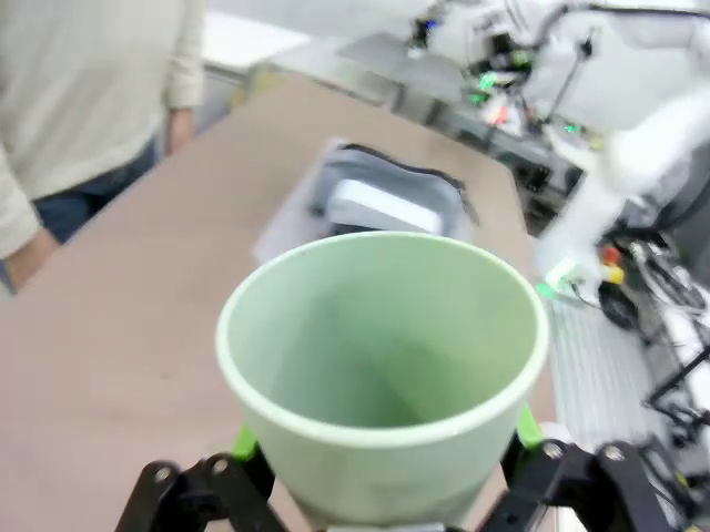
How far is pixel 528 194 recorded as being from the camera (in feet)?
6.29

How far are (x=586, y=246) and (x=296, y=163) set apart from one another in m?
0.65

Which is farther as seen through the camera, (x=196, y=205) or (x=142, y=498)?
(x=196, y=205)

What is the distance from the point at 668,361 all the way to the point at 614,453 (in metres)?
0.93

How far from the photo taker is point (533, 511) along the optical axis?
0.233 feet

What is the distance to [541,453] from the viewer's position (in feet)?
0.30

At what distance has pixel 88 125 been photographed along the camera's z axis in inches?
15.80

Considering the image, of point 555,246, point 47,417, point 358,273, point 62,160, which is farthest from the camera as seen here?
point 555,246

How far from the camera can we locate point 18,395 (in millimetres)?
244

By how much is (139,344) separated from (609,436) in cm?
76.4

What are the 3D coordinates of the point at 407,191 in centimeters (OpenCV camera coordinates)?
(6.7, -10.5, 51.0)

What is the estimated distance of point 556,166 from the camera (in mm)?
1845

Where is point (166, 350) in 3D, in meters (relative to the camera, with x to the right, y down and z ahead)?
(-0.170, 0.070, 0.330)

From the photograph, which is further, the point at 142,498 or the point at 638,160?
the point at 638,160

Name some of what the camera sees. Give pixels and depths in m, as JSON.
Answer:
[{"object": "pouch", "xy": [389, 176], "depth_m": 0.505}, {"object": "basket", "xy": [287, 216], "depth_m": 0.404}, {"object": "tumbler", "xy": [383, 370], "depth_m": 0.148}]

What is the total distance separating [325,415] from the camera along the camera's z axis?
0.15m

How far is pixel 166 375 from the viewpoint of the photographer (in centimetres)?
31.5

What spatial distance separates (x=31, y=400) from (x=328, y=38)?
3.43 meters
